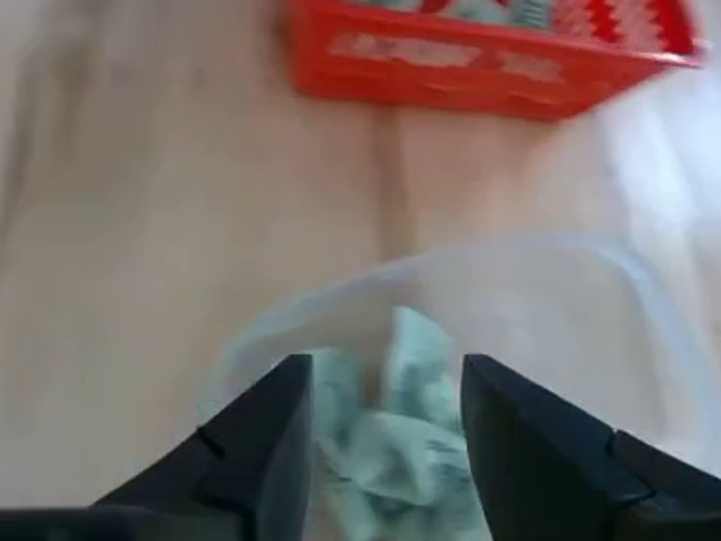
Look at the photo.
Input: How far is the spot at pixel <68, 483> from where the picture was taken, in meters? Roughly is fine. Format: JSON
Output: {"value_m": 0.16}
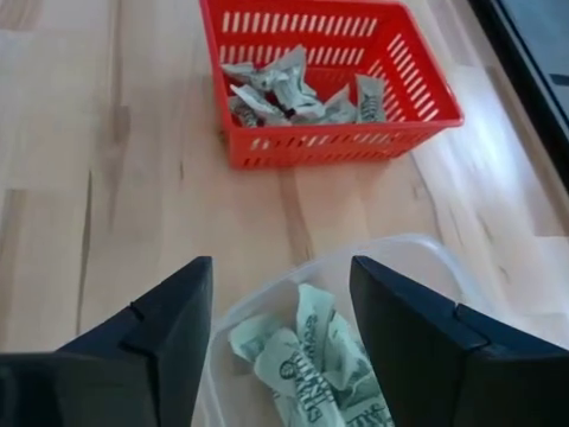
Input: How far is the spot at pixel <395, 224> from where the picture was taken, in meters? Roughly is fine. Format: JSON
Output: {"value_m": 0.27}
